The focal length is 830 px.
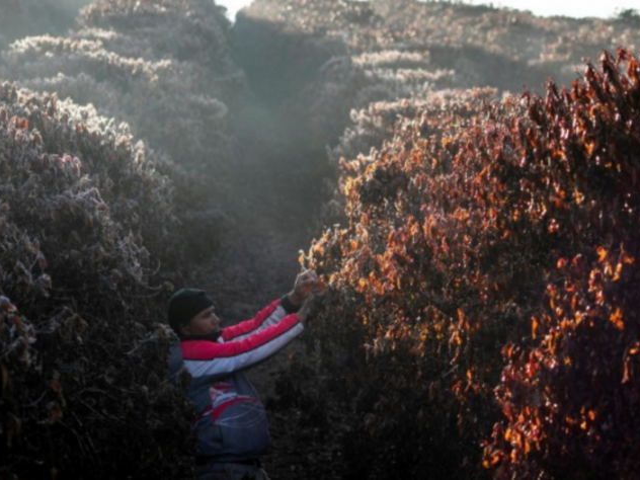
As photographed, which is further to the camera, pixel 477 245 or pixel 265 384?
pixel 265 384

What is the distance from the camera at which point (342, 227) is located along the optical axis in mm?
16218

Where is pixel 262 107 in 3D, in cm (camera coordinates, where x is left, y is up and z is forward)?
(228, 528, 3317)

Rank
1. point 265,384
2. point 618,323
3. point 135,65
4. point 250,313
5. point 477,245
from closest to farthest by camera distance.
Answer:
1. point 618,323
2. point 477,245
3. point 265,384
4. point 250,313
5. point 135,65

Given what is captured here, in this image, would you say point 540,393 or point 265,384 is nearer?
point 540,393

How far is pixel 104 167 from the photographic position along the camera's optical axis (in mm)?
12626

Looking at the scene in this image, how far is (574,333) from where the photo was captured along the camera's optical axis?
5630 millimetres

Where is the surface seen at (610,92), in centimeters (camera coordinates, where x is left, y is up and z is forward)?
(-218, 111, 612)

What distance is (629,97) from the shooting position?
5.96 meters

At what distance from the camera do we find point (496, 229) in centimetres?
734

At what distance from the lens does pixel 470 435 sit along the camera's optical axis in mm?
8252

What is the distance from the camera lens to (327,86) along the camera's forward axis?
96.3ft

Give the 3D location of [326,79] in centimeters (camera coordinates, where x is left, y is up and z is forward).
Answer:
(-26, 611, 3147)

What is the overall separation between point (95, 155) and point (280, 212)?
1023 cm

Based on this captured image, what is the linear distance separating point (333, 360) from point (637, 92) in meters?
5.93

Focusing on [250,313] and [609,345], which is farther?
[250,313]

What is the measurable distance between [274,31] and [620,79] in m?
36.9

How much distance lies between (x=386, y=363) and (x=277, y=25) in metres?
36.2

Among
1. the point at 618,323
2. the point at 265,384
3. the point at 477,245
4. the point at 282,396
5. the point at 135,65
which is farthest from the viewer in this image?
the point at 135,65

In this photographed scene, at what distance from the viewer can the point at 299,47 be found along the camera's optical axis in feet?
125

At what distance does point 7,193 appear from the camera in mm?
8322

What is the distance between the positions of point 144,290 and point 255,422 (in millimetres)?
5407

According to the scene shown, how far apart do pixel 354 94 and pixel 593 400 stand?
22.7 m
